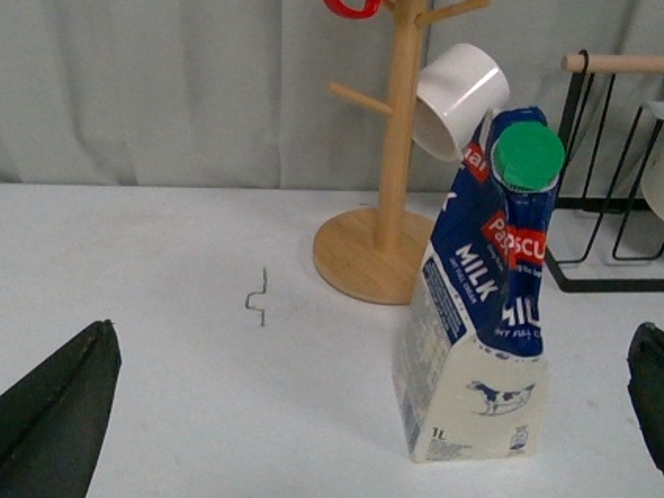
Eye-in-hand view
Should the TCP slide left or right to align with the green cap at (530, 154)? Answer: right
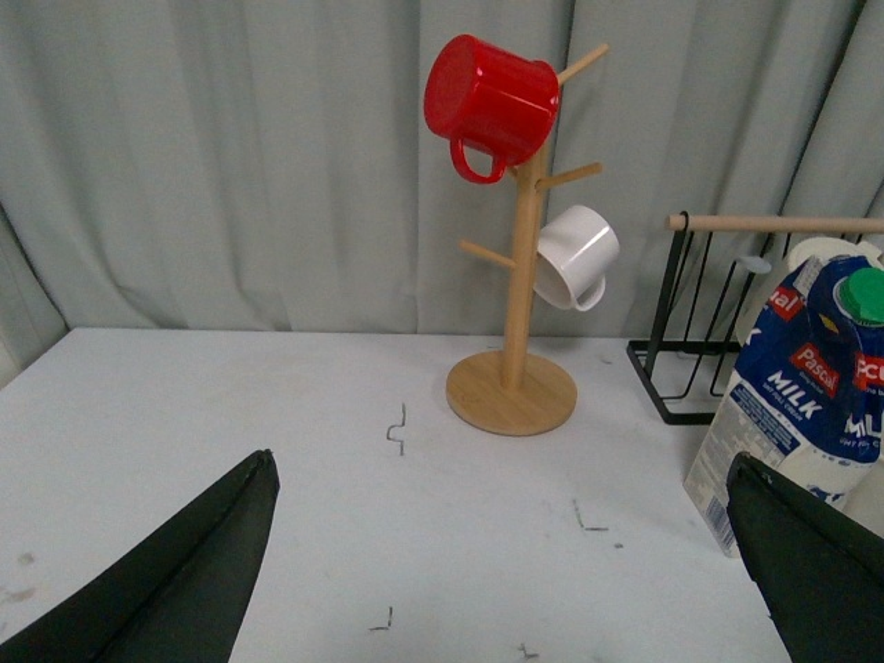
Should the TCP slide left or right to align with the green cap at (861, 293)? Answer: right
